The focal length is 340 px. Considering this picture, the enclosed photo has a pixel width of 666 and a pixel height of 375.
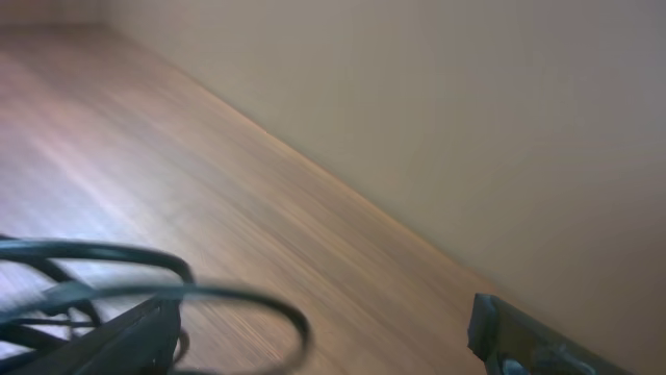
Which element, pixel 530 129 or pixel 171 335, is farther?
pixel 530 129

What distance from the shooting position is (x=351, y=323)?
0.498 metres

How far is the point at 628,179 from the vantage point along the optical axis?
48.8 centimetres

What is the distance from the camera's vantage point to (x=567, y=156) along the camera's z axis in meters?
0.514

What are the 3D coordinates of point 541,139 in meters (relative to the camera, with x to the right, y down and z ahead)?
(0.330, -0.074, 0.521)

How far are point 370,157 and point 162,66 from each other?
1.932 feet

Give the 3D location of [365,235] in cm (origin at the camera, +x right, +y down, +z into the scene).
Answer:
(6.9, 9.4, 64.3)

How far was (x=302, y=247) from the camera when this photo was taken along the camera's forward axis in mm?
572

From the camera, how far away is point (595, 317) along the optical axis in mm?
595

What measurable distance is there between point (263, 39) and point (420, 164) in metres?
0.411

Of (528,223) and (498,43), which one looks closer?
(498,43)

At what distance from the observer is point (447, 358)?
19.95 inches

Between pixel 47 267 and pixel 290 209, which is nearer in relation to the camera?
pixel 47 267

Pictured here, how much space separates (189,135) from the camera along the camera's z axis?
0.690m

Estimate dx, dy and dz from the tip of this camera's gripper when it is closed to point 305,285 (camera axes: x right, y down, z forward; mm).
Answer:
(-37, 118, 424)

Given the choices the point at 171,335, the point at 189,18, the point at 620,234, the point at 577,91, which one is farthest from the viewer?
the point at 189,18

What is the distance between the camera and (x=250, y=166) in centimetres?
68.0

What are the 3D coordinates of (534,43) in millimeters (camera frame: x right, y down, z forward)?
(291, -204, 476)

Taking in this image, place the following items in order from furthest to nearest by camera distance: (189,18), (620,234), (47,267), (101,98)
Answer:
(189,18), (101,98), (620,234), (47,267)

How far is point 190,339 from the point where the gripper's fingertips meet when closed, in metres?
0.390

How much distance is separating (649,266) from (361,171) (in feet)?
1.632

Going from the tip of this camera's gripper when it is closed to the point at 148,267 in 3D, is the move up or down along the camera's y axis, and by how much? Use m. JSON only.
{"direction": "down", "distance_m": 0.076}

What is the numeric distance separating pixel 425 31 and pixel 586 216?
39.3cm

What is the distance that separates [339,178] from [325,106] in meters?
0.158

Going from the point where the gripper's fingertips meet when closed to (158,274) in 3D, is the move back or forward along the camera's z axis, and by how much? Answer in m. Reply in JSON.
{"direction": "forward", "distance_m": 0.363}

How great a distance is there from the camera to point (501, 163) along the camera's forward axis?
568 millimetres

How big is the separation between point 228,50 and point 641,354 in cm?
99.0
